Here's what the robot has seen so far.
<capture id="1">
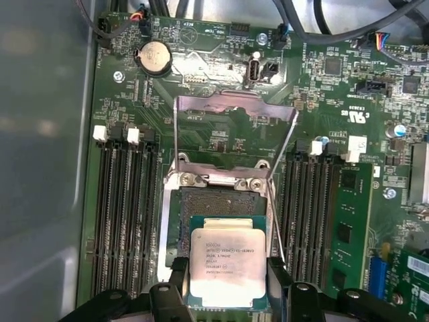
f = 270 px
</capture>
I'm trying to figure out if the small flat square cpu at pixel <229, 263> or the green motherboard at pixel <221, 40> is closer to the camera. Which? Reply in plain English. It's the small flat square cpu.
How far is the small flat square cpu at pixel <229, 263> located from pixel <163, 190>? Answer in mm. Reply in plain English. 64 millimetres
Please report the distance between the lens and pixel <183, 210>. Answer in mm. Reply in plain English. Maybe 177 millimetres.
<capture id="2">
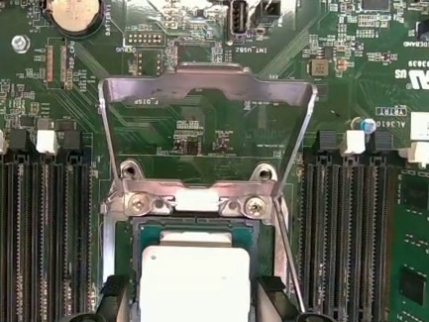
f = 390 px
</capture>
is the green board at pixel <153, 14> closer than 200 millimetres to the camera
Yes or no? yes
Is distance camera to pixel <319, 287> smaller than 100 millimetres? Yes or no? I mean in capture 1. no
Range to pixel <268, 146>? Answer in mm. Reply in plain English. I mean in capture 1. I'd say 184 millimetres.
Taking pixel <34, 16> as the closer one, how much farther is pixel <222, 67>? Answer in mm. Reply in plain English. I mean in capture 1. I'd say 66 millimetres.
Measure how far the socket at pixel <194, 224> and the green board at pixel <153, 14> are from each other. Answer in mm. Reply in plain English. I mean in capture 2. Just about 87 millimetres.
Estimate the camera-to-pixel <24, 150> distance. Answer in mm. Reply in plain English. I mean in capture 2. I'd estimate 143 millimetres.
